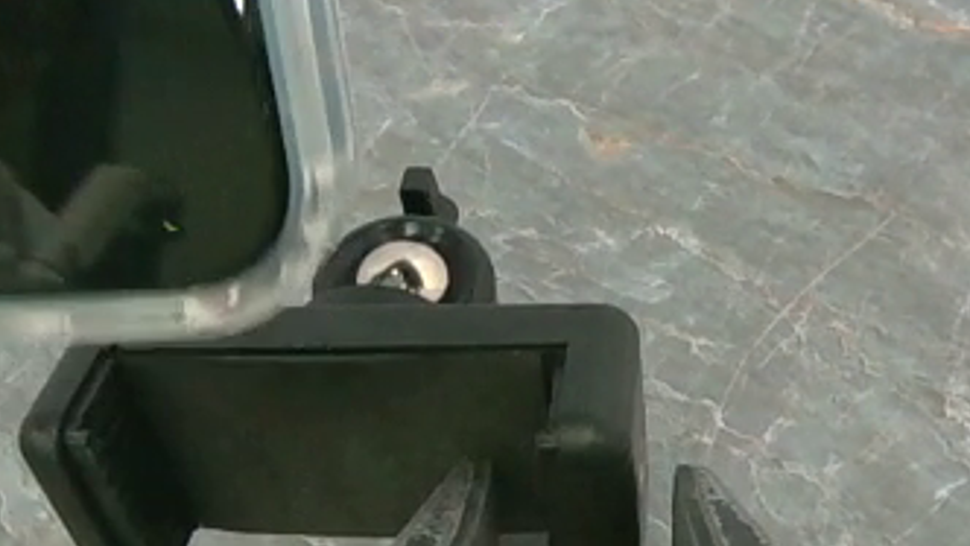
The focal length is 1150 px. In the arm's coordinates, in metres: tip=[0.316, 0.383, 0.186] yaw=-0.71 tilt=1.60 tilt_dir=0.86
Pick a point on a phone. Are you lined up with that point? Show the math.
Phone: pixel (13, 89)
Going straight down, the gripper lands at: (587, 497)
Gap right in the image ≈ -0.044 m
Gap up in the image ≈ -0.009 m (measured parallel to the ground, though from here the point appears above the landing spot)
Image right, in the arm's axes = (cos(yaw), sin(yaw)) = (cos(-0.71), sin(-0.71)) = (0.758, -0.652)
Image up, in the arm's axes = (-sin(yaw), cos(yaw)) = (0.652, 0.758)
Move = gap right × image right + gap up × image up = -0.044 × (0.758, -0.652) + (-0.009) × (0.652, 0.758) = (-0.039, 0.022) m
New position = tip + move = (0.316, 0.383) + (-0.039, 0.022) = (0.277, 0.405) m
Length of the move = √((-0.039)² + 0.022²) = 0.045 m
Lined up (within 0.02 m)? 0.045 ≥ 0.02, so no
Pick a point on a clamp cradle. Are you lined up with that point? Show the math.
Clamp cradle: pixel (325, 421)
Going straight down, the gripper lands at: (587, 497)
Gap right in the image ≈ -0.035 m
Gap up in the image ≈ 0.010 m
Image right, in the arm's axes = (cos(yaw), sin(yaw)) = (cos(-0.71), sin(-0.71)) = (0.758, -0.652)
Image up, in the arm's axes = (-sin(yaw), cos(yaw)) = (0.652, 0.758)
Move = gap right × image right + gap up × image up = -0.035 × (0.758, -0.652) + 0.010 × (0.652, 0.758) = (-0.020, 0.030) m
New position = tip + move = (0.316, 0.383) + (-0.020, 0.030) = (0.296, 0.413) m
Length of the move = √((-0.020)² + 0.030²) = 0.036 m
Lined up (within 0.02 m)? 0.036 ≥ 0.02, so no
